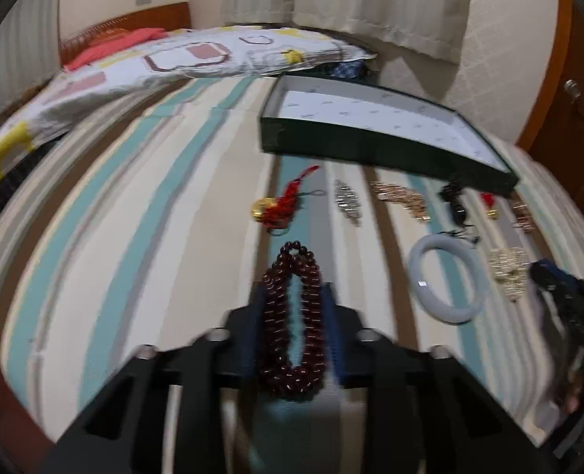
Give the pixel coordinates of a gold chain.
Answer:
(402, 198)

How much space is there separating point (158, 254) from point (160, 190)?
66mm

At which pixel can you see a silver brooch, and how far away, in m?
(346, 200), 0.182 m

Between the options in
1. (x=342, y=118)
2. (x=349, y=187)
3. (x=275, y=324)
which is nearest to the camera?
(x=275, y=324)

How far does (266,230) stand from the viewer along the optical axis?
6.28 inches

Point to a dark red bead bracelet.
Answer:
[292,322]

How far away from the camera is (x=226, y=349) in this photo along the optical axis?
0.237 feet

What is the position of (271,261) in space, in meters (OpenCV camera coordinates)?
(-0.012, 0.015, 0.145)

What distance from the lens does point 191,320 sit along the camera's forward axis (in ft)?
0.384

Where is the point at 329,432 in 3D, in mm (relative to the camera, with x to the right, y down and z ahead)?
(17, 93, 85)

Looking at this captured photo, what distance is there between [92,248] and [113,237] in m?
0.021

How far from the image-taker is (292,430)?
0.085 metres

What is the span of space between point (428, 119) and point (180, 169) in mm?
409

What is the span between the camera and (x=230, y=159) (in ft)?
0.682

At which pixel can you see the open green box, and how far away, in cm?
(373,138), 19.8 cm

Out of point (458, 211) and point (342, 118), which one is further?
point (342, 118)

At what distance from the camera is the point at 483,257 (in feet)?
0.526

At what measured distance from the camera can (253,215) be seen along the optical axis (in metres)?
0.165

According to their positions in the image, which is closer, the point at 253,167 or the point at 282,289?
the point at 282,289

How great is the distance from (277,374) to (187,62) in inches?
27.97

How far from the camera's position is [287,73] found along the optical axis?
0.326 m
